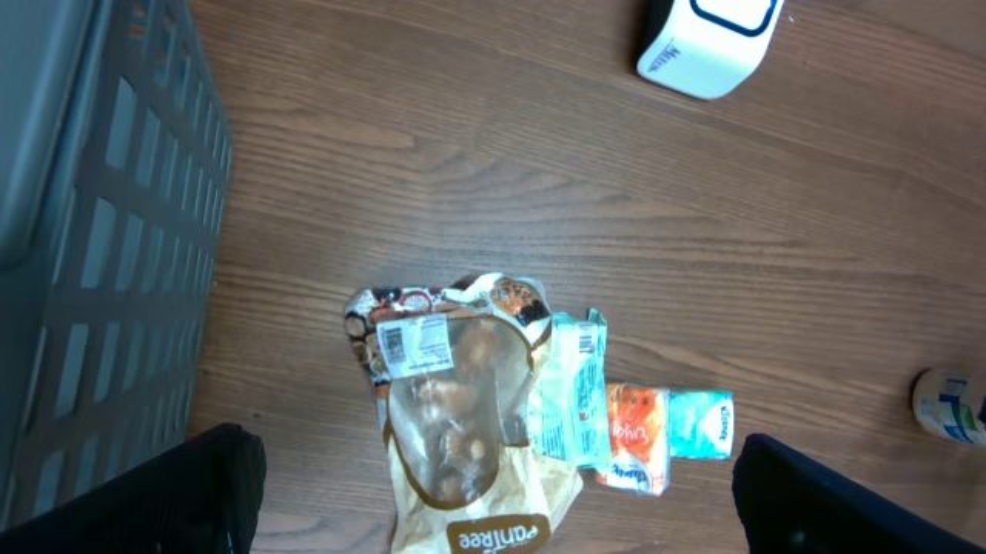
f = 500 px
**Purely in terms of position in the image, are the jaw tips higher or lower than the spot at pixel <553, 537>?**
In the image, the jaw tips appear higher than the spot at pixel <553, 537>.

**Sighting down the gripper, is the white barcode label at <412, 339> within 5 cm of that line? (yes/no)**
No.

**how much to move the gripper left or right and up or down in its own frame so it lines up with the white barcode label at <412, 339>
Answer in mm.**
It's 56 mm left and 114 mm down in the gripper's frame.

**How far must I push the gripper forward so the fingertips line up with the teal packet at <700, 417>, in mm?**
239 mm forward.

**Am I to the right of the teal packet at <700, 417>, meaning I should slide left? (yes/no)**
No.

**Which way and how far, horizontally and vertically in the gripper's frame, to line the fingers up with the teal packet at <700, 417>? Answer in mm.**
The in-plane displacement from the gripper axis to the teal packet at <700, 417> amounts to 165 mm right and 204 mm down.

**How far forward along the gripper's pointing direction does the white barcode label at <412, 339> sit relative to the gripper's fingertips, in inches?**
8.5 in in the pointing direction.

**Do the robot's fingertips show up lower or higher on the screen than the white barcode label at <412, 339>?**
The robot's fingertips are lower in the picture.

